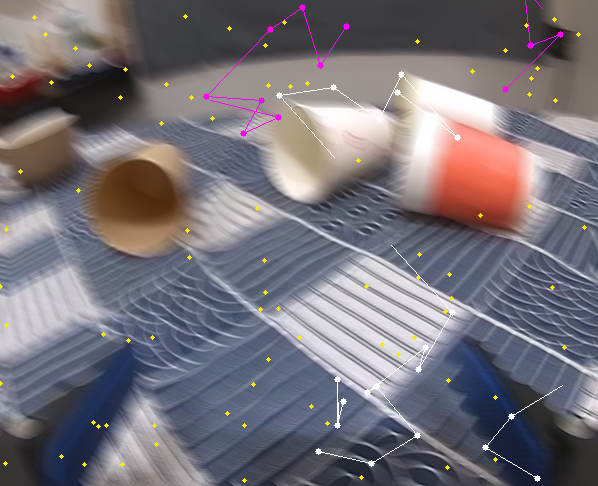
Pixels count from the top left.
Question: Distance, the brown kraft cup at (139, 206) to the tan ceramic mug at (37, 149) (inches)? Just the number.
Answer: 7.6

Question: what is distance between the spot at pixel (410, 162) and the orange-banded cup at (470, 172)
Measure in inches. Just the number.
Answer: 1.5

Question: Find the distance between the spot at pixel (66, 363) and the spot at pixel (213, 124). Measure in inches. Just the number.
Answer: 14.9

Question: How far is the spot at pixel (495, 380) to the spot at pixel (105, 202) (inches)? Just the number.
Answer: 10.0

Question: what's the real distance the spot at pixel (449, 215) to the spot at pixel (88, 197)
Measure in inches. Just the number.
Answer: 9.4

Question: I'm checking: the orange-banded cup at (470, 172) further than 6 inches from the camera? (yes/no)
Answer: Yes.

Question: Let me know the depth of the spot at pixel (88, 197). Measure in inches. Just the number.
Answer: 8.9

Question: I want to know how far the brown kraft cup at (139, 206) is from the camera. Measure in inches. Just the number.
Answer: 11.2

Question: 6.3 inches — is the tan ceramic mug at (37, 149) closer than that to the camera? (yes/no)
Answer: No.

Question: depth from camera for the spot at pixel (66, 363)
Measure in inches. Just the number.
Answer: 6.9

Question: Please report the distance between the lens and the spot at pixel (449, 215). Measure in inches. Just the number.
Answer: 9.6

